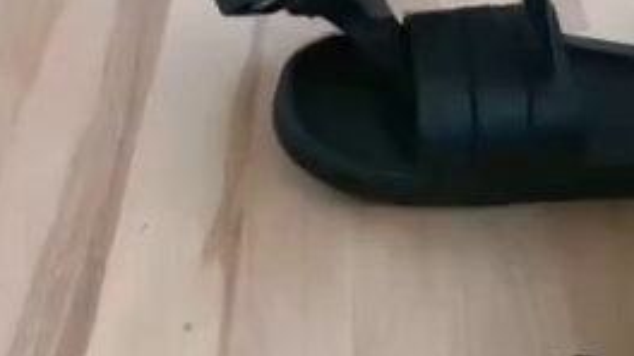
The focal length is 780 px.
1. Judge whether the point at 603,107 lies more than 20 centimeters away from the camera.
Yes.
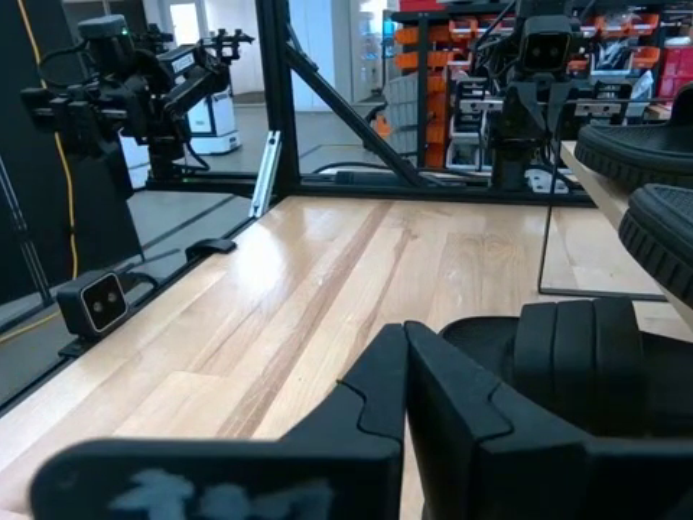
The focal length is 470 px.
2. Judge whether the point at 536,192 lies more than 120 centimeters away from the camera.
No.
